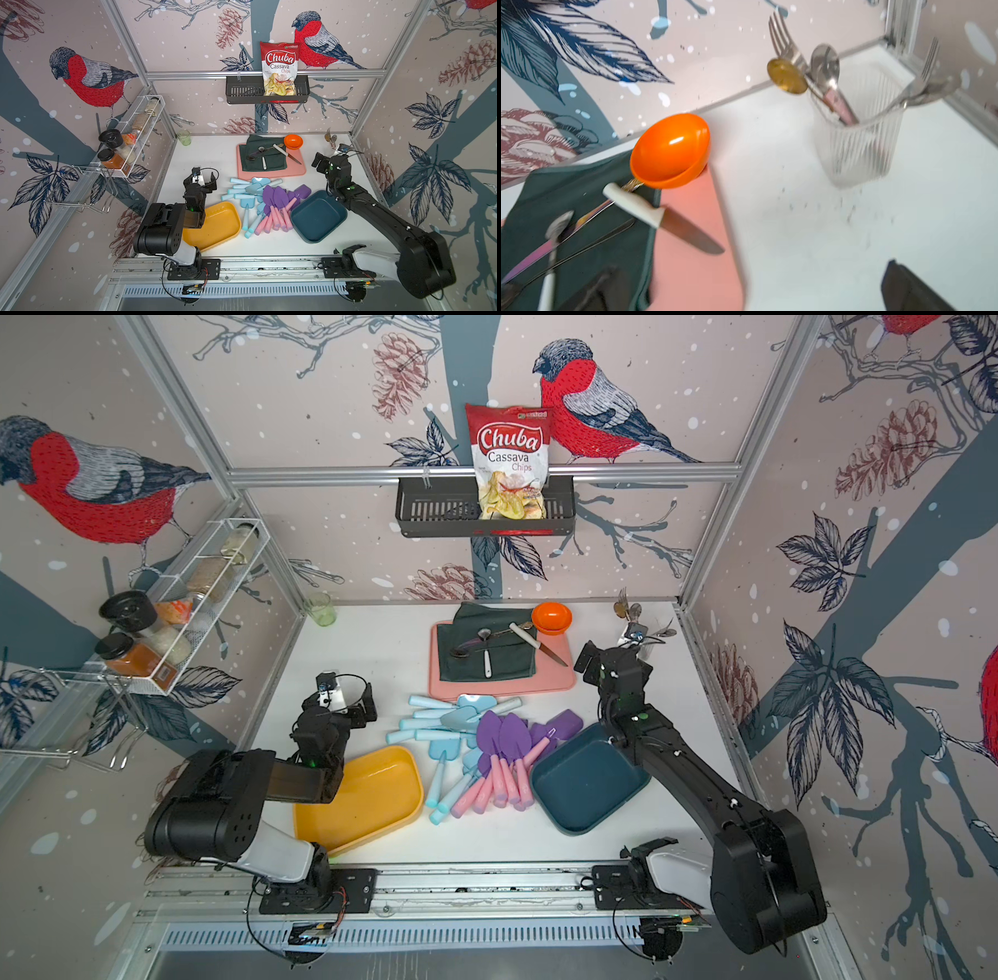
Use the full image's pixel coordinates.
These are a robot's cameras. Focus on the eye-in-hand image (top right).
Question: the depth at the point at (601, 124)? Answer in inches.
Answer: 20.2

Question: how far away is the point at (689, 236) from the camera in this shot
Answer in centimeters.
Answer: 34.4

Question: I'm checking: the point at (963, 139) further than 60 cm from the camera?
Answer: No

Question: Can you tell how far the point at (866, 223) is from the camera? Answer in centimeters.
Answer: 30.9

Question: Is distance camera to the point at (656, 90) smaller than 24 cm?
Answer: No

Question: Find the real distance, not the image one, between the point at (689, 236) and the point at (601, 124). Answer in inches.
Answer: 12.1

